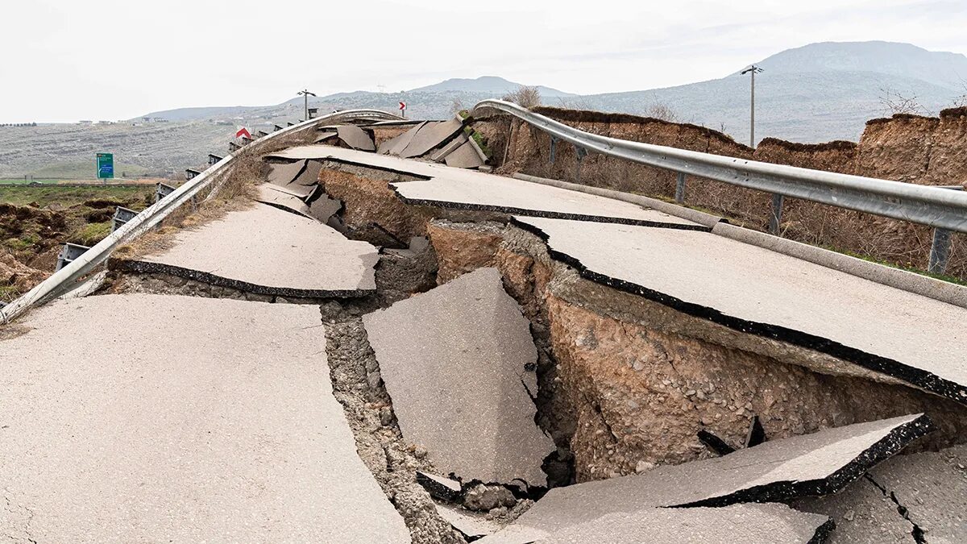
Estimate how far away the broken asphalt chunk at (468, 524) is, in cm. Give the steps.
Edge pixels: (435, 502), (491, 534)
Actual span ≈ 29.7 cm
Span in pixels = √((491 - 435)² + (534 - 502)²) = 64 px
Focal length ≈ 650 px
Distance = focal length × actual span / span in pixels = 650 × 29.7 / 64 = 301.6 cm
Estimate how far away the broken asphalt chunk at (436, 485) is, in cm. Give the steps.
Edge pixels: (416, 478), (462, 491)
Actual span ≈ 23.7 cm
Span in pixels = √((462 - 416)² + (491 - 478)²) = 48 px
Distance = focal length × actual span / span in pixels = 650 × 23.7 / 48 = 320.9 cm
